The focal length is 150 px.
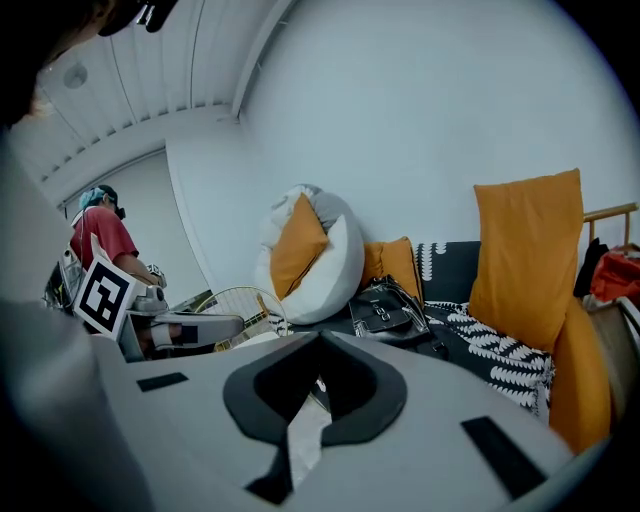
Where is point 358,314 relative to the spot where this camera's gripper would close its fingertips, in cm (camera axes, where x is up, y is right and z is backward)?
(-17.7, 15.7, -47.1)

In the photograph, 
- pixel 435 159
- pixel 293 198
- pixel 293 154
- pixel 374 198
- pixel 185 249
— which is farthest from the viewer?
pixel 185 249

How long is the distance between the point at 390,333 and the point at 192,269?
197.6cm

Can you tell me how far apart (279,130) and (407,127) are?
3.605 feet

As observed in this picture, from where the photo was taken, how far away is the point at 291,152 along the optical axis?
3.513ft

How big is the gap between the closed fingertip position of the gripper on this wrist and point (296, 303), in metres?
0.690

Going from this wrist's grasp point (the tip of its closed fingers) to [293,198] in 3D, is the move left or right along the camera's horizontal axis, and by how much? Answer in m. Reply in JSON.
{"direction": "left", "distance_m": 0.156}

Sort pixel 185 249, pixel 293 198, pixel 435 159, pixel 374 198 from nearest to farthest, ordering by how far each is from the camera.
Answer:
pixel 435 159 → pixel 374 198 → pixel 293 198 → pixel 185 249

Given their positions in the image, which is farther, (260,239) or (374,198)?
(260,239)

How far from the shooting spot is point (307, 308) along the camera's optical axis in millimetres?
698

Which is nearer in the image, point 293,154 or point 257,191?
point 293,154

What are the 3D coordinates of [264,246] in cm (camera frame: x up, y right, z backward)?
(8.2, -42.4, -109.6)

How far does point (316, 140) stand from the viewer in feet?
2.824

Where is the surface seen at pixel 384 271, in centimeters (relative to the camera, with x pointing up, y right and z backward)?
(-6.8, 30.7, -69.9)

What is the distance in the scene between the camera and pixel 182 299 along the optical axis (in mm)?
1364

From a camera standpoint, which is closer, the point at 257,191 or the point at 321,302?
the point at 321,302

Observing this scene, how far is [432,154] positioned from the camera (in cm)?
46.2

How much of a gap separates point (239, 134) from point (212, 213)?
3.684 ft

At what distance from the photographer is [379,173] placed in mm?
671

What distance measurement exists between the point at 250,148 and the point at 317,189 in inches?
58.00

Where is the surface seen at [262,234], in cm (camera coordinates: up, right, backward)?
(17.1, -43.8, -108.5)

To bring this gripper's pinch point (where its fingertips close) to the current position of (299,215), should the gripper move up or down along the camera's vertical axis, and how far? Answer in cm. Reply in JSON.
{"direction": "up", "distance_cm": 25.7}

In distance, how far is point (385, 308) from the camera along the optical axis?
21.74 inches

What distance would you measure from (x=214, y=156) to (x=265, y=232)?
136.8cm

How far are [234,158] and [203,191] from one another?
557mm

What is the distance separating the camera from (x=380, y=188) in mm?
697

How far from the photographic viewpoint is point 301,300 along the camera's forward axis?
2.396 feet
